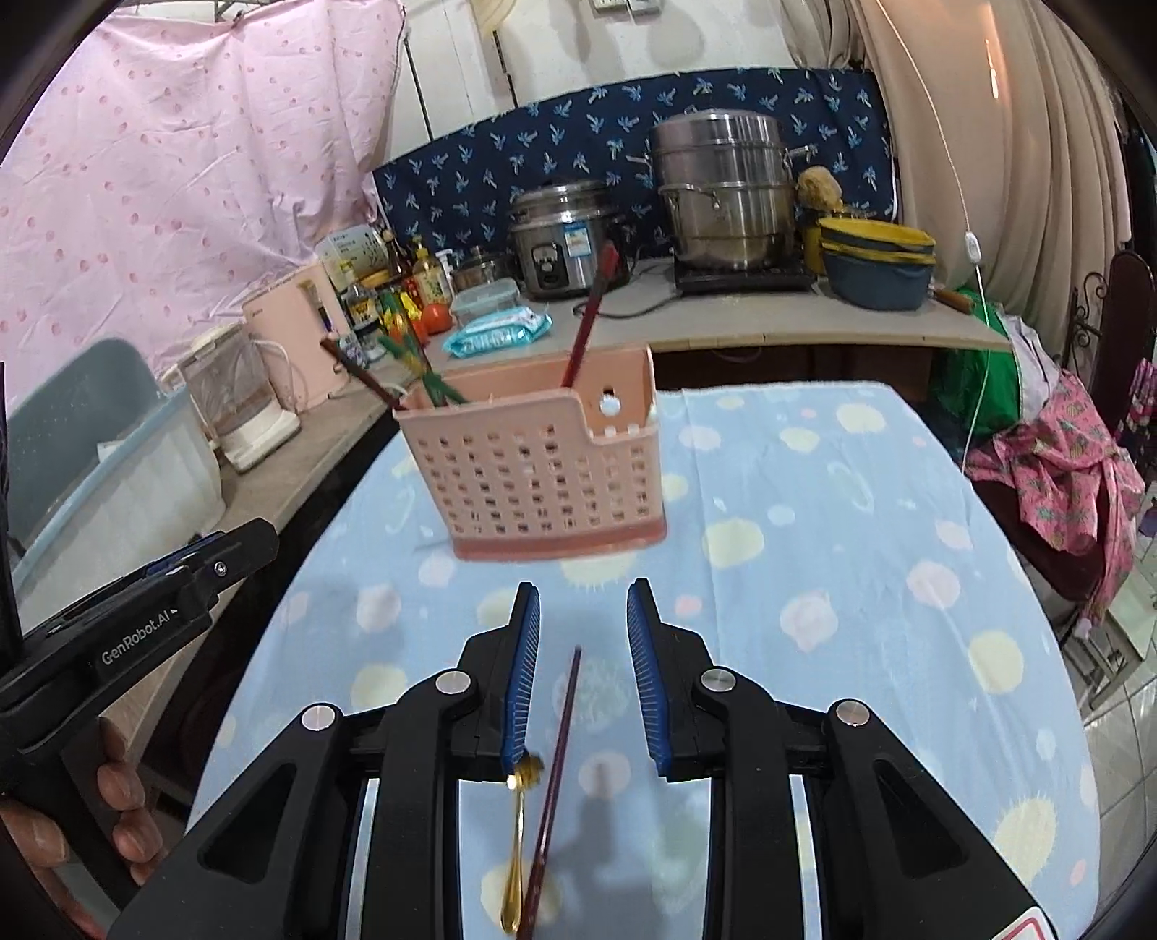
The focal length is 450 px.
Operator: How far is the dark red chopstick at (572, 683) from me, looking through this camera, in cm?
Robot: 27.3 cm.
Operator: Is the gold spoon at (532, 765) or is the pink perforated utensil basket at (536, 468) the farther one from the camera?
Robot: The pink perforated utensil basket.
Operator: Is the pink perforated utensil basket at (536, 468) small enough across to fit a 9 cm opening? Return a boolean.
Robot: False
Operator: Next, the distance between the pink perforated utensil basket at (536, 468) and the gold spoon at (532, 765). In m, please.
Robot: 0.198 m.
